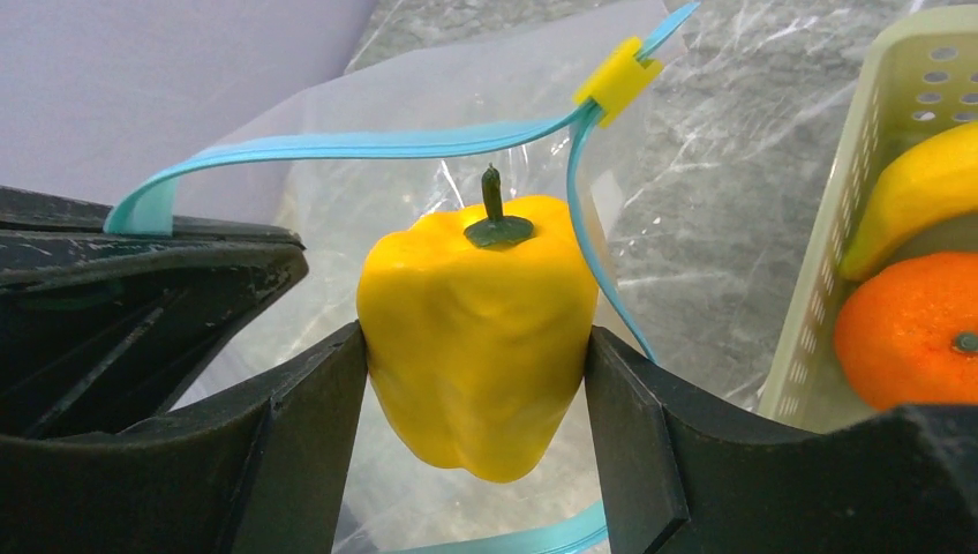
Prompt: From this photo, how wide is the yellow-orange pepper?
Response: Around 0.065 m.

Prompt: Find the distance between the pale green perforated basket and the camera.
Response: Around 0.219 m.

